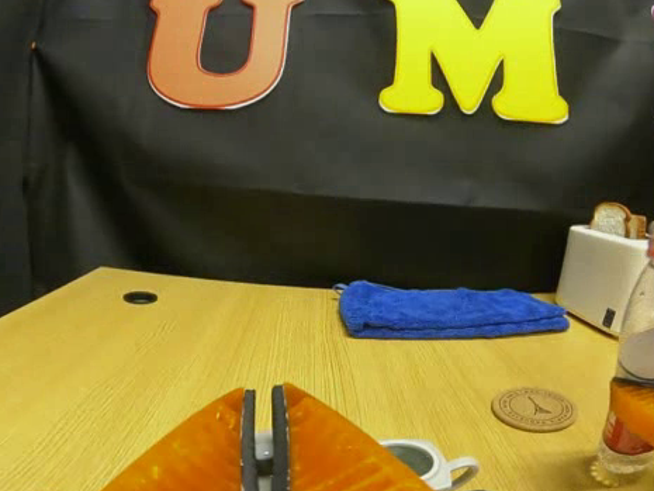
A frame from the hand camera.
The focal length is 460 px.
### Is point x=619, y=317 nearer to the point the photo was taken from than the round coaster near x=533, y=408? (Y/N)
N

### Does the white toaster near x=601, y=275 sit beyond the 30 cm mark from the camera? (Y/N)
Y

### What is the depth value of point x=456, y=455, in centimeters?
32.9 cm

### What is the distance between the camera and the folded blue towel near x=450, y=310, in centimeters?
64.8 cm

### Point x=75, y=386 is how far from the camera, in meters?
0.361 m

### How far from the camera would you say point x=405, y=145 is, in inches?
29.6 in

